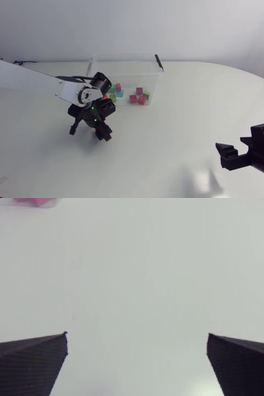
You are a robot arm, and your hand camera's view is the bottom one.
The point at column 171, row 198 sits 41 centimetres from the camera.
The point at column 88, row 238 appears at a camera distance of 32 centimetres.
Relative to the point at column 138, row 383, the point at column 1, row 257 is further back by 8 centimetres.
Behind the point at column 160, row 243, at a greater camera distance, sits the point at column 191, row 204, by 8 centimetres.
